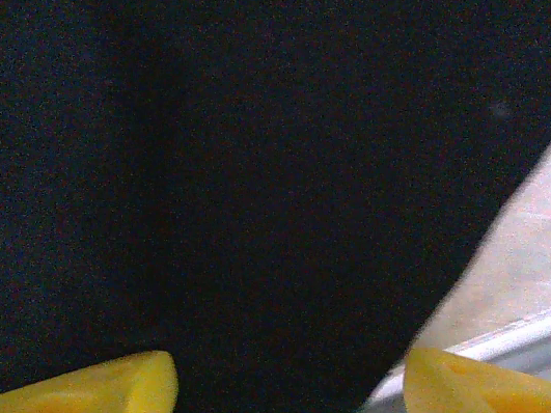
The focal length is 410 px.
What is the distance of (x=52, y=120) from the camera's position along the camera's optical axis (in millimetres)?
72

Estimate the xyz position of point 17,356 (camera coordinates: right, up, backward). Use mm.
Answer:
(-57, -33, -89)

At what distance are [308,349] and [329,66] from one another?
6.0 centimetres

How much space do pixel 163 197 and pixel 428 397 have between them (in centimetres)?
6.5

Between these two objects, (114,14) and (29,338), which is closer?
(114,14)

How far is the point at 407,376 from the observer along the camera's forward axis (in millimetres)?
90

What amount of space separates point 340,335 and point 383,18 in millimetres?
64

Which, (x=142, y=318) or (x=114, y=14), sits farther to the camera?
(x=142, y=318)

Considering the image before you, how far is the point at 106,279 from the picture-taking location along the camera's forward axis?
83 mm

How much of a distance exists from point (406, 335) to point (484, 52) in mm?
60

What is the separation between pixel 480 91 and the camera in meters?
0.072

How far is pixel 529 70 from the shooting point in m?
0.070

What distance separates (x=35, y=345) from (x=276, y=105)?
7.3cm

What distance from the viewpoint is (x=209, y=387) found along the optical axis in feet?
0.310

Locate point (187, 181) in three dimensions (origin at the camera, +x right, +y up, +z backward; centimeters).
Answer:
(-1.6, 0.5, -7.7)

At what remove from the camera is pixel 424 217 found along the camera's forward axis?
0.263 feet

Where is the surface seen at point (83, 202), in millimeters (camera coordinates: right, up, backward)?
(-36, 1, -78)

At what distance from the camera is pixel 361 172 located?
0.252 feet

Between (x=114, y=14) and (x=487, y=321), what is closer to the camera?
(x=114, y=14)

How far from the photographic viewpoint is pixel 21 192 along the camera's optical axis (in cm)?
7.6

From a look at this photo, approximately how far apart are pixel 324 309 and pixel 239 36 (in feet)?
0.186
